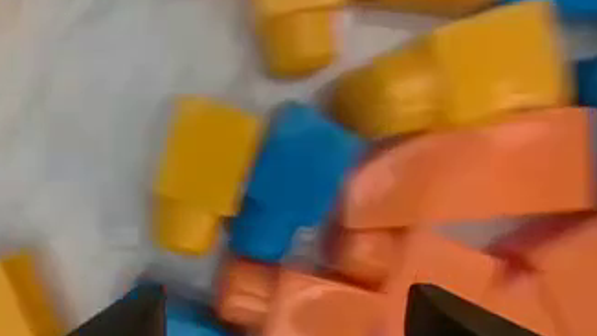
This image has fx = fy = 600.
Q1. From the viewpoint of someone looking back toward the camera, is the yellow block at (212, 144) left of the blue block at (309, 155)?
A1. no

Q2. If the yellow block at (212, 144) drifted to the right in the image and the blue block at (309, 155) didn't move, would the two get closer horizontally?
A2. yes

